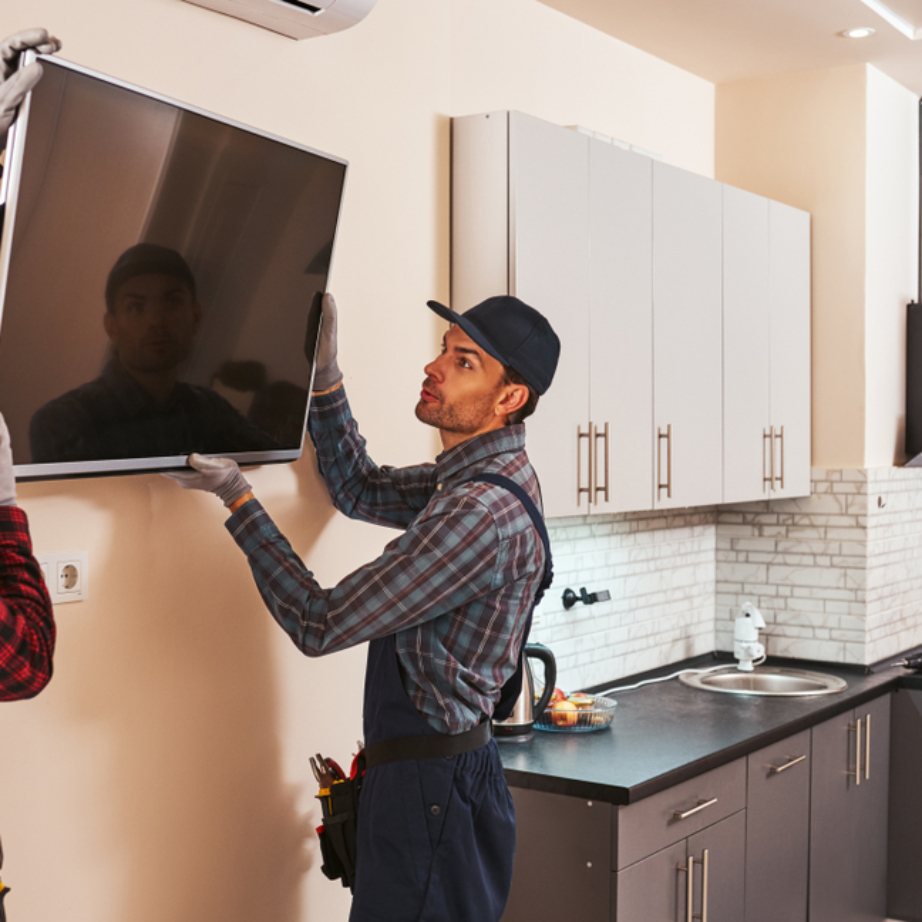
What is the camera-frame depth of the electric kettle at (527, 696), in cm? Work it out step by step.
Edges: (544, 644), (505, 738)
Actual size across the view ≈ 25.6 cm
Apparent size = √((544 - 505)² + (738 - 644)²) = 102 px
Focal length ≈ 1220 px
Depth = focal length · actual size / apparent size = 1220 · 25.6 / 102 = 306.2 cm
